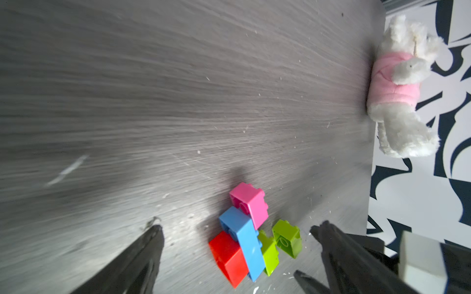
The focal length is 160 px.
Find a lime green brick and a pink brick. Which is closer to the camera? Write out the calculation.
Lime green brick: pixel (287, 235), depth: about 20.7 cm
Pink brick: pixel (247, 199), depth: about 15.7 cm
Comparison: 15.7 < 20.7
Answer: pink brick
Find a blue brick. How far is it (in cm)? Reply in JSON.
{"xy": [236, 223], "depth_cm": 15.5}
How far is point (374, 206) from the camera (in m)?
0.587
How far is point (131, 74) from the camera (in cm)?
11.4
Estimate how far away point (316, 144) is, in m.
0.285
